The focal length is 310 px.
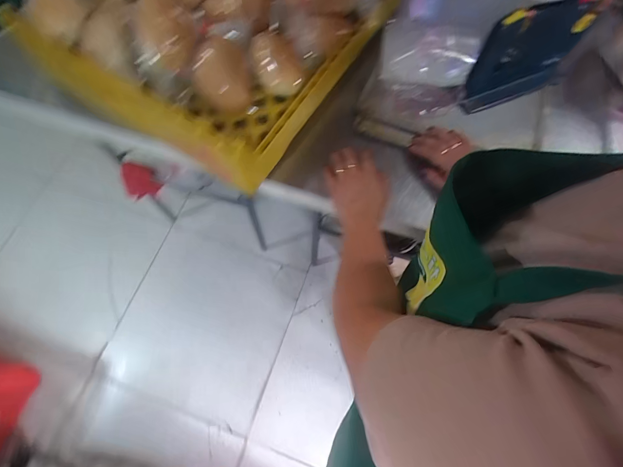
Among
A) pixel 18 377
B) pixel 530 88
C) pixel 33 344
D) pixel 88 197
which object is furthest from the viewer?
pixel 88 197

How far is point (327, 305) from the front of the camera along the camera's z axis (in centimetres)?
113.2

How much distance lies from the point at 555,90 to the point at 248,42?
1.881 feet

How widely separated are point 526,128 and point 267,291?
0.92 m

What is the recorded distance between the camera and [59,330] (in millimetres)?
1122

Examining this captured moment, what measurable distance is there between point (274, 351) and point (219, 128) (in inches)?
32.07

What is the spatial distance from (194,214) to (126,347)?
51.4 centimetres

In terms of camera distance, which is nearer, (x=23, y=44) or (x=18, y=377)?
(x=23, y=44)

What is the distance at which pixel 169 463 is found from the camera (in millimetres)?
938

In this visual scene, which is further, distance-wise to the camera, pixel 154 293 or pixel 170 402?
pixel 154 293

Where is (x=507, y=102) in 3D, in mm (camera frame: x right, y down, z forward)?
(366, -244, 572)

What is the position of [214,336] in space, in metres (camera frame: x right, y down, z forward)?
(-0.346, 0.371, 1.098)

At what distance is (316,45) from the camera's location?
1.764 ft

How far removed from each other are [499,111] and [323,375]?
931 millimetres

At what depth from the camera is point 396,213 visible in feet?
1.70

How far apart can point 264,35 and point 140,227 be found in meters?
1.01

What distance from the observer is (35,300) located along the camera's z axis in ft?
3.79

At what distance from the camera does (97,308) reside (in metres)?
1.20

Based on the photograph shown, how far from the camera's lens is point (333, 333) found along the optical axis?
1106 mm

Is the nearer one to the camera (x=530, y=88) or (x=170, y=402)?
(x=530, y=88)

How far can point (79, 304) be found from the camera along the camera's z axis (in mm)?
1171

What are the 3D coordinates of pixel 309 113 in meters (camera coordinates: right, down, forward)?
(-0.003, -0.209, 0.534)

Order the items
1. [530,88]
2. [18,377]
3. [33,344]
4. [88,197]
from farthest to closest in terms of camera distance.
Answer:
[88,197] > [33,344] > [18,377] > [530,88]
